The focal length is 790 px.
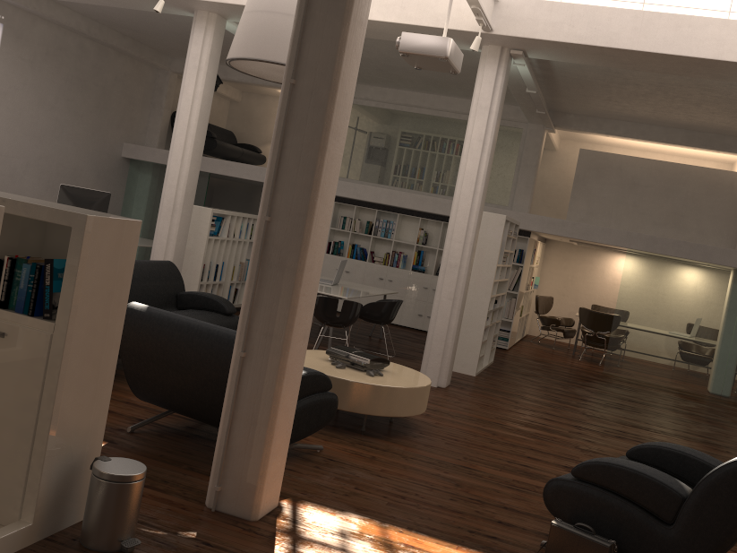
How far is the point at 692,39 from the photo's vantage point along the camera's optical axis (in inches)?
387

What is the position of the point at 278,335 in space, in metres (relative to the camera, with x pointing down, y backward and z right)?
(0.40, -5.46, -0.61)

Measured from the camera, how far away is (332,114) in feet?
17.6

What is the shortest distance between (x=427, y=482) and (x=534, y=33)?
6.29 m

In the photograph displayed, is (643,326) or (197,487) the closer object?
(197,487)

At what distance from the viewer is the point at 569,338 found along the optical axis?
19.4 metres

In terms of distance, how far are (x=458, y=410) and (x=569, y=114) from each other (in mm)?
9279

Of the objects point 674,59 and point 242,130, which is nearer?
point 674,59

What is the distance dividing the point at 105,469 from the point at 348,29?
10.5 feet

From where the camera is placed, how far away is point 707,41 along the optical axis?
9792 mm

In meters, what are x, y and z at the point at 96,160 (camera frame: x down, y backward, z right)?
(-2.70, -18.65, -6.35)

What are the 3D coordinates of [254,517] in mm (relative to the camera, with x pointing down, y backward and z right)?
(1655, -5542, -781)

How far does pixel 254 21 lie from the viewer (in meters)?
8.55

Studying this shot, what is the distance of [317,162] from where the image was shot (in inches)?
211

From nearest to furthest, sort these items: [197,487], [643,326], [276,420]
[276,420], [197,487], [643,326]

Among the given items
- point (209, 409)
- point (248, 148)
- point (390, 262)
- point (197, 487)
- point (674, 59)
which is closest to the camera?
point (197, 487)

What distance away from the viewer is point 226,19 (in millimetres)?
12926

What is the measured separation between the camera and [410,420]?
9.25 meters

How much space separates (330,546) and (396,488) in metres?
1.51

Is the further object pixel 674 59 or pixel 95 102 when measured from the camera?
pixel 95 102

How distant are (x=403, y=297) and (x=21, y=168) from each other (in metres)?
8.48

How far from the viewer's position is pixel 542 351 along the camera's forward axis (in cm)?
1816

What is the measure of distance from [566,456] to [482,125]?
4.86m
